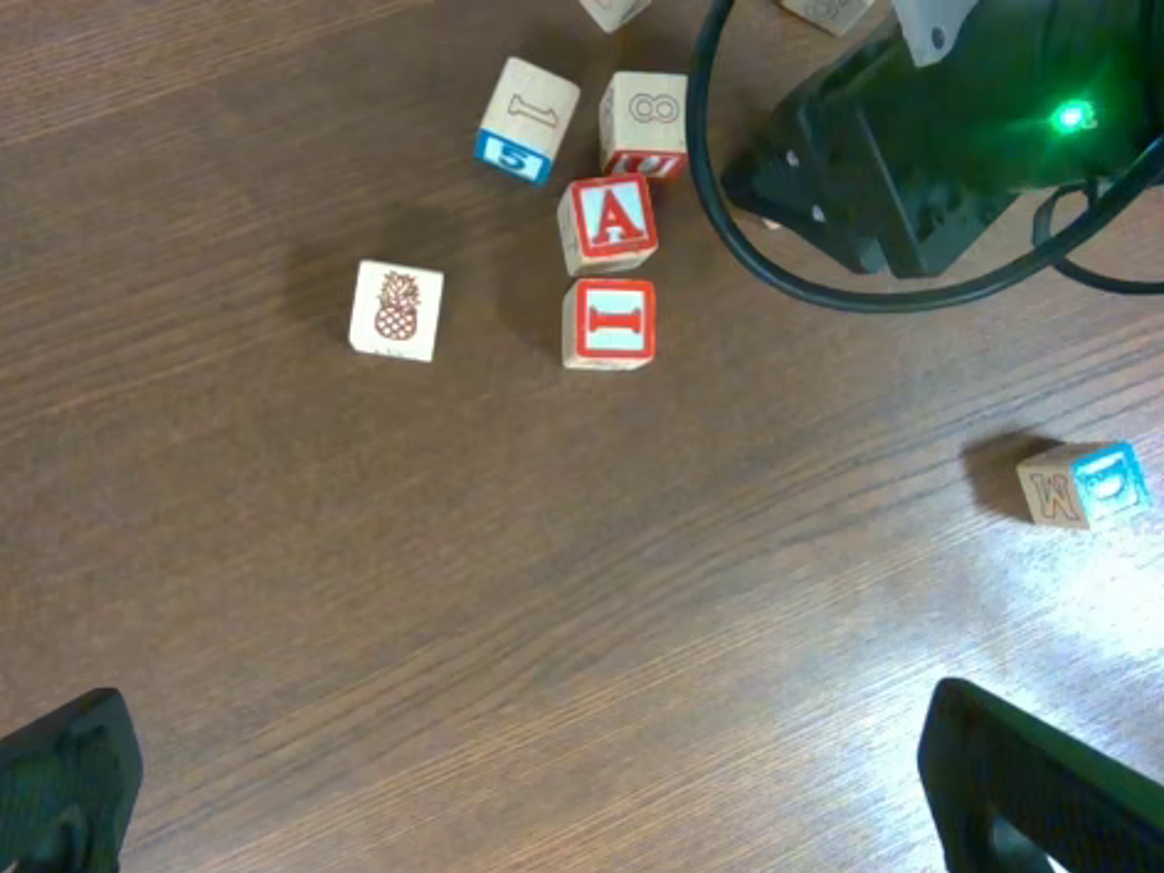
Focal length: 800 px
- the cube at 528,112 physical width: 1.2 inches
- the cube at 528,112 z distance from camera: 11.7 inches
